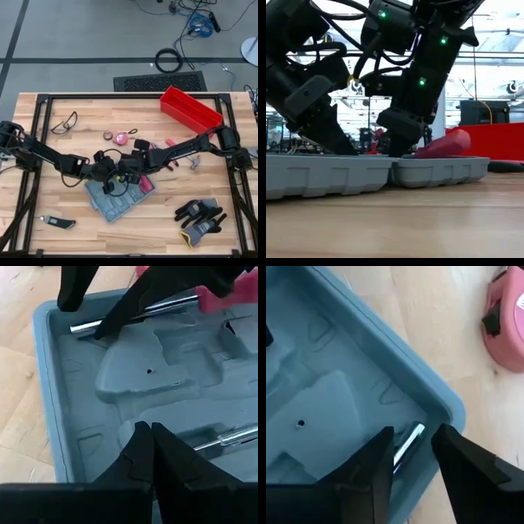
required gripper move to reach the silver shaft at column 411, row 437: 0.2cm to the left, 0.3cm down and 0.3cm forward
